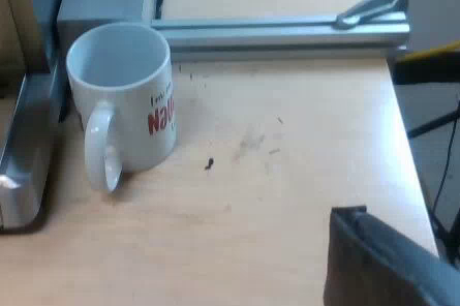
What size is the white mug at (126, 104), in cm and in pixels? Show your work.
Real size ≈ 12.1 cm
Endpoints: (111, 23), (139, 169)
Size in pixels = √((139 - 111)² + (169 - 23)²) = 149 px
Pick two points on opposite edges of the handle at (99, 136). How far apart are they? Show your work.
Real size ≈ 6.5 cm
Endpoints: (95, 107), (107, 191)
Size in pixels = √((107 - 95)² + (191 - 107)²) = 85 px
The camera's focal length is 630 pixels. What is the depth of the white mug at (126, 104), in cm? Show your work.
Depth = focal length × real size / size in pixels = 630 × 12.1 / 149 = 51.2 cm
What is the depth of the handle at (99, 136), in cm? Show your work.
Depth = focal length × real size / size in pixels = 630 × 6.5 / 85 = 48.2 cm
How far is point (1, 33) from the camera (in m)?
0.517
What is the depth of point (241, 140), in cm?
53.6
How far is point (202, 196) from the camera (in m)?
0.498
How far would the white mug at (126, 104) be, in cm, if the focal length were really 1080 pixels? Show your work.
Depth = focal length × real size / size in pixels = 1080 × 12.1 / 149 = 87.7 cm
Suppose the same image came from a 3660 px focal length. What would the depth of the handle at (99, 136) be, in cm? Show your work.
Depth = focal length × real size / size in pixels = 3660 × 6.5 / 85 = 279.9 cm
